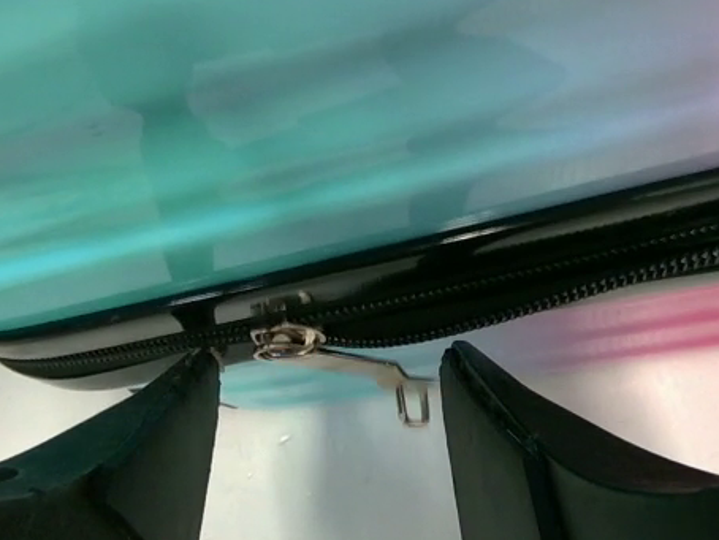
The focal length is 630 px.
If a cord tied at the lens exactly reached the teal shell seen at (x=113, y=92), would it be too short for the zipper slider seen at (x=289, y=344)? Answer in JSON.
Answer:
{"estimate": "yes"}
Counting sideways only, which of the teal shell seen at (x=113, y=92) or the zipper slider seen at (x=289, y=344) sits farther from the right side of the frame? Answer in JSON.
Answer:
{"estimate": "the teal shell"}
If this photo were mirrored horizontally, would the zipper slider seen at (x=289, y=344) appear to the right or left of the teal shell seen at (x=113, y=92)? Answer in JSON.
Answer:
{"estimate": "left"}
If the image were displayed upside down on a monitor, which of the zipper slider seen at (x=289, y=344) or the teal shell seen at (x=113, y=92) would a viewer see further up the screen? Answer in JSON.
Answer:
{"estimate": "the zipper slider"}
